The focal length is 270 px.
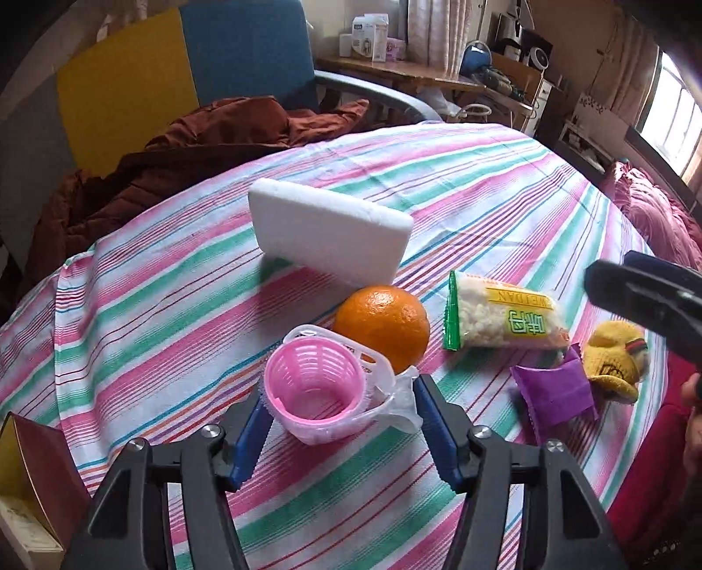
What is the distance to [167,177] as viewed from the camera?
279 millimetres

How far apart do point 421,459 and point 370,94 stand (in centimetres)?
75.2

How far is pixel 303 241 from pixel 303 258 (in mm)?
17

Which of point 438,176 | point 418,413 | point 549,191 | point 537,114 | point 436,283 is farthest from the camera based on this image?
point 537,114

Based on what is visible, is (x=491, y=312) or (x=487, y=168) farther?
(x=487, y=168)

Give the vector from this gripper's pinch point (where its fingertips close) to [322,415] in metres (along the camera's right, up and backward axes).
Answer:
(-0.012, -0.024, -0.005)

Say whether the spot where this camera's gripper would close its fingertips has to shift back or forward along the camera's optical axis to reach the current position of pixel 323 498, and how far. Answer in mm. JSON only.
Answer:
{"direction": "back", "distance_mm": 20}

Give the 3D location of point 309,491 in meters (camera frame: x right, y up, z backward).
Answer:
(-0.018, -0.094, -0.113)

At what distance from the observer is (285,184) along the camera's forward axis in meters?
0.144

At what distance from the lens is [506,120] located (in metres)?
1.314

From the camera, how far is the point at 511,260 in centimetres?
20.9

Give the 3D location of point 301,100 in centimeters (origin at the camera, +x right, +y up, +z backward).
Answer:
(-13.8, 64.7, -66.2)

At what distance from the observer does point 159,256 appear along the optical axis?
0.188 metres

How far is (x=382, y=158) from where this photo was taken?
0.921 feet

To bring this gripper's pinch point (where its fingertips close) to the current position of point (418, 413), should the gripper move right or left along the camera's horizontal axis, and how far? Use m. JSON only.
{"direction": "right", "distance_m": 0.032}

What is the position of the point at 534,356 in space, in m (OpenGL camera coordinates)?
(0.137, -0.037, -0.159)

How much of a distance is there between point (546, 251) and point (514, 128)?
2015 mm

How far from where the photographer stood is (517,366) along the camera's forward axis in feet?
0.470

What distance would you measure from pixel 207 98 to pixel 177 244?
635mm

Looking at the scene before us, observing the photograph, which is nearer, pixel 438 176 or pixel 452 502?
pixel 452 502

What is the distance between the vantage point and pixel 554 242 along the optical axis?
9.12 inches

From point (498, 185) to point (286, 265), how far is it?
0.930 ft

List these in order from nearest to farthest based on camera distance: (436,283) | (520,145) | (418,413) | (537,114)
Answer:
(418,413) → (436,283) → (520,145) → (537,114)

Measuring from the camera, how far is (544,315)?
15.3cm

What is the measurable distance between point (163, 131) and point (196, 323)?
1.189ft

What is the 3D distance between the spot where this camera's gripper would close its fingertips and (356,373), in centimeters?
3.8

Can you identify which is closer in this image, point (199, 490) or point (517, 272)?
point (199, 490)
